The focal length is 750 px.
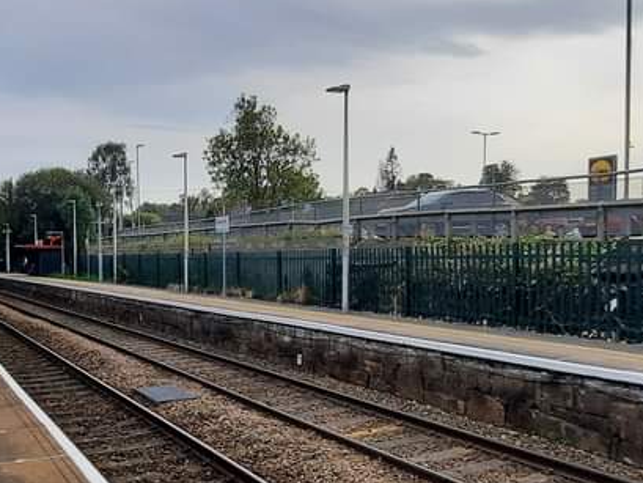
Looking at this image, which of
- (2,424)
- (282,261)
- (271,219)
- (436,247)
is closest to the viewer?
(2,424)

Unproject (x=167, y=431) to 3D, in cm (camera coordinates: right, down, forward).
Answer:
(-177, 218, 831)

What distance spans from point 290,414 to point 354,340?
3449mm

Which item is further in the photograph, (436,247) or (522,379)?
(436,247)

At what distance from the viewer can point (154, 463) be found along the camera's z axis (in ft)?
23.9

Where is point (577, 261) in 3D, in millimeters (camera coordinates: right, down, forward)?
(4423, 407, 13987)

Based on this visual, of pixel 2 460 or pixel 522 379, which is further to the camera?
pixel 522 379

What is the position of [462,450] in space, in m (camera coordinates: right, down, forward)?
(1.47, 2.24, 8.12)

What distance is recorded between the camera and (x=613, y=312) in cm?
1330

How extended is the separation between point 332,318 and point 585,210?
6.60m

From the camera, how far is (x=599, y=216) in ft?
58.4

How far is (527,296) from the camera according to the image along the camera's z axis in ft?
49.3

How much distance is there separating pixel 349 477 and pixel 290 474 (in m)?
0.57

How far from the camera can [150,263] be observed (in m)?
42.7

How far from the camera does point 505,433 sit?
30.2ft

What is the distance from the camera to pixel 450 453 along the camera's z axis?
7968 mm

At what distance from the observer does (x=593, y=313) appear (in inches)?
537

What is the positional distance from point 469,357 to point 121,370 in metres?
6.49

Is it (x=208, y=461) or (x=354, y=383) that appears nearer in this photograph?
(x=208, y=461)

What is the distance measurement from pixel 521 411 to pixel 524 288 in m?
6.06

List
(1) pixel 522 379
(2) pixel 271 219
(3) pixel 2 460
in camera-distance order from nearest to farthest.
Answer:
1. (3) pixel 2 460
2. (1) pixel 522 379
3. (2) pixel 271 219

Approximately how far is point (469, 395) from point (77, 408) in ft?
17.3

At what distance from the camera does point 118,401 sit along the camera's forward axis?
1008cm
